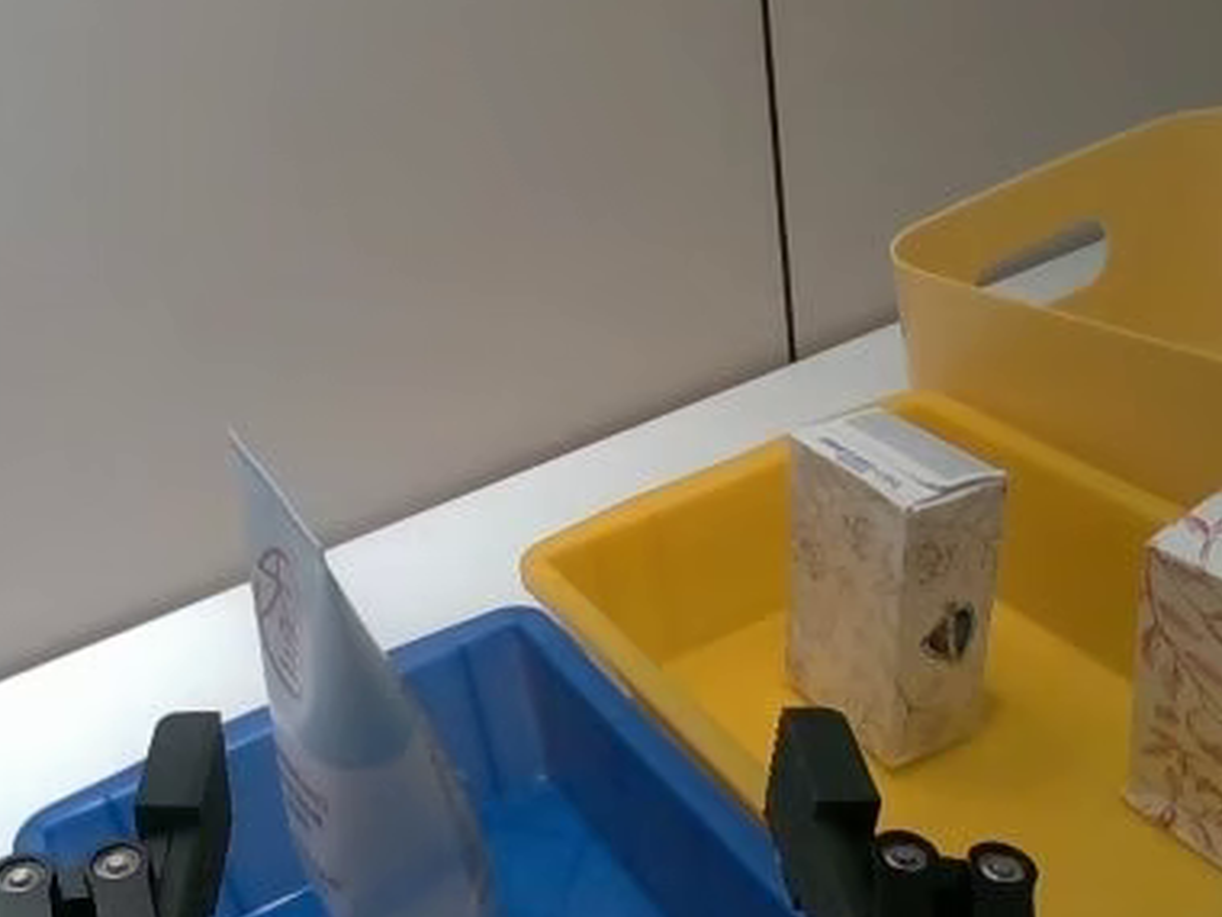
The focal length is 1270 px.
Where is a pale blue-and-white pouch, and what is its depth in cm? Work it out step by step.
Pixel: (361, 764)
Edge pixels: (277, 760), (413, 700)
Apparent size = √((413 - 277)² + (760 - 700)²) = 149 px
Real size ≈ 3.6 cm
Depth = focal length × real size / apparent size = 1270 × 3.6 / 149 = 30.7 cm
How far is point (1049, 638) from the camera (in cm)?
45.1
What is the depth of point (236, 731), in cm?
39.3
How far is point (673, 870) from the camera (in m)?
0.362
